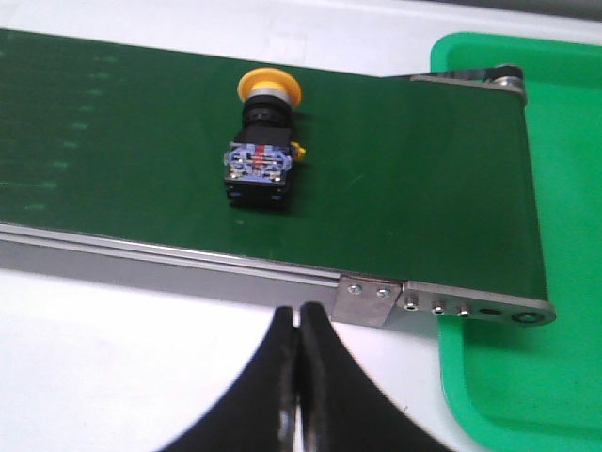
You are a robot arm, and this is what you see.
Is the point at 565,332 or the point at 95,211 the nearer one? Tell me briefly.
Going with the point at 95,211.
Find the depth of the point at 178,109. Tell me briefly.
The camera is 0.301 metres from the point at 178,109.
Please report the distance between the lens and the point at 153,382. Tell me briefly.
Somewhere near 0.284 metres.
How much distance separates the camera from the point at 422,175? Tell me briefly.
Somewhere near 0.282 metres.
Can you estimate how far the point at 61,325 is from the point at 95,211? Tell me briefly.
Roughly 0.090 metres in a straight line.
